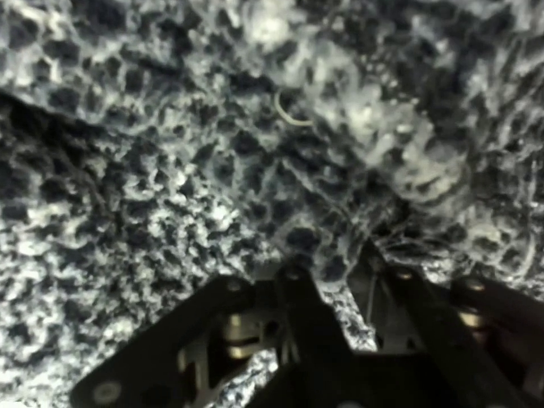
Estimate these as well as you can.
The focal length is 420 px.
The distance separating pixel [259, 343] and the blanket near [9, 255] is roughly 8.6 cm.
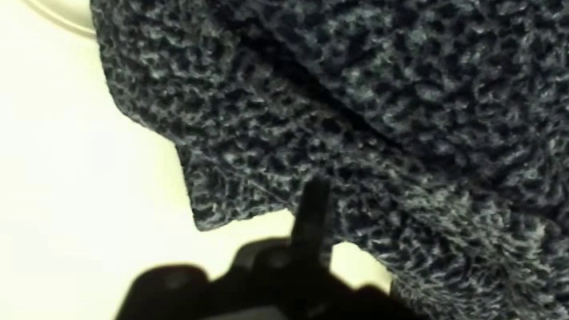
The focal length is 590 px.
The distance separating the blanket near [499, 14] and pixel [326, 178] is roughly 14.5 cm.
